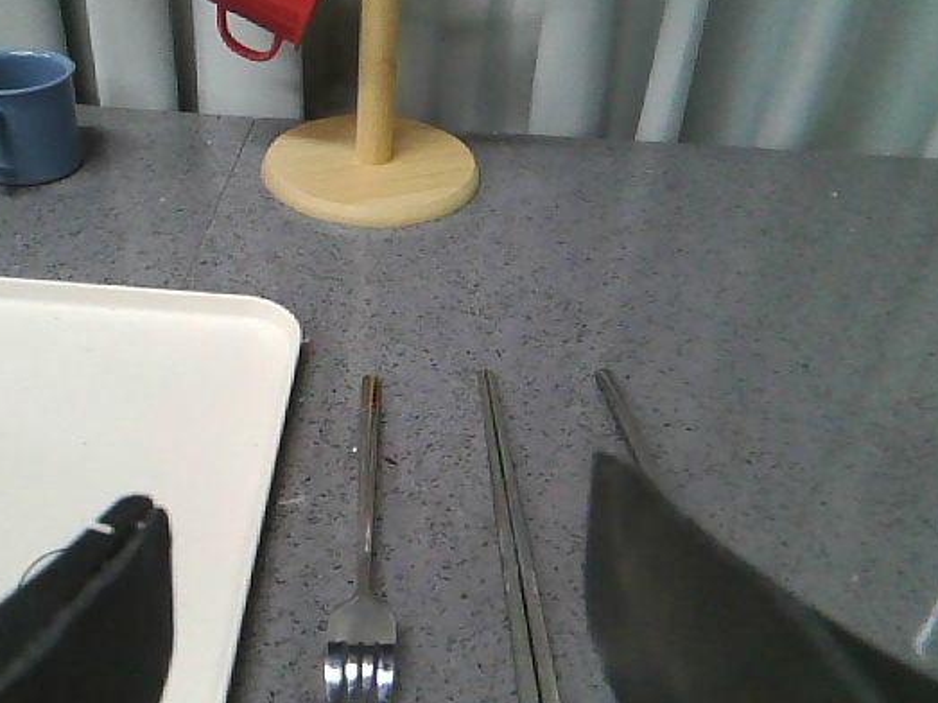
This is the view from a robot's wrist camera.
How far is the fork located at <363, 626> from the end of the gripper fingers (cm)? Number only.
21.9
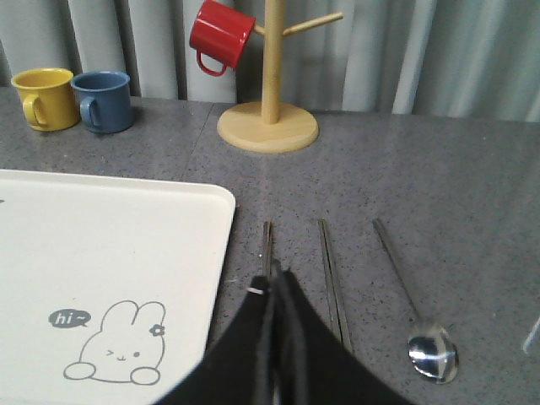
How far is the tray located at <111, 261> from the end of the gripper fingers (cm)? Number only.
30.4
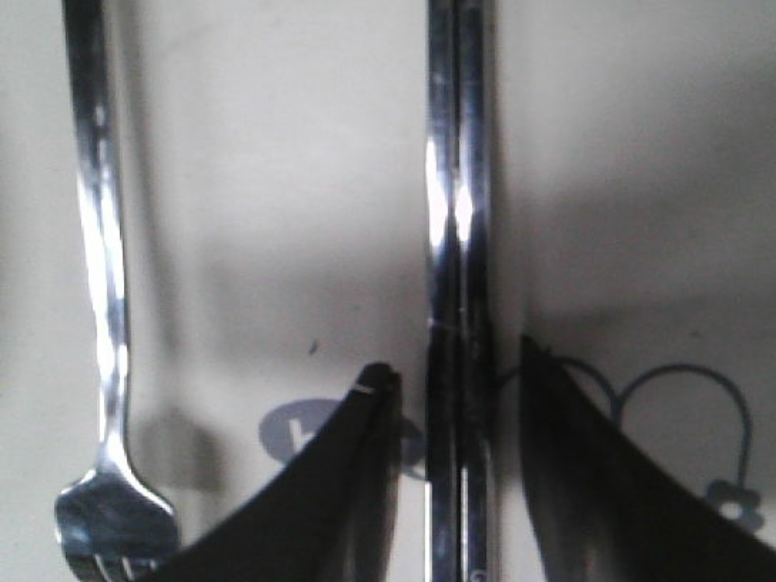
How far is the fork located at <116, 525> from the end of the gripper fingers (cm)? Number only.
6.7
